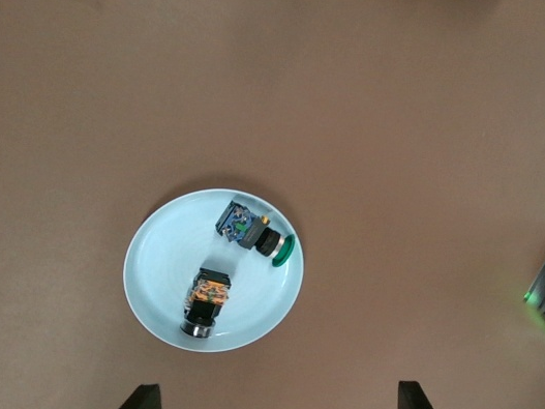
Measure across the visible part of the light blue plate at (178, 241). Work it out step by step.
True size ≈ 18.4 cm
Opposite edges: (124, 270), (302, 270)
Size in pixels = 302 - 124 = 178 px
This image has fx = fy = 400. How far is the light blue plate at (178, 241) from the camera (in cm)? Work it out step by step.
Depth = focal length × true size / size in pixels = 400 × 18.4 / 178 = 41.3 cm
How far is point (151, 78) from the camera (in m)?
0.362
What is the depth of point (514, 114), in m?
0.488
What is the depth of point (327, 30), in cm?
39.4
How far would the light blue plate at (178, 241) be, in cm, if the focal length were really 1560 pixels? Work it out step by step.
Depth = focal length × true size / size in pixels = 1560 × 18.4 / 178 = 161.3 cm
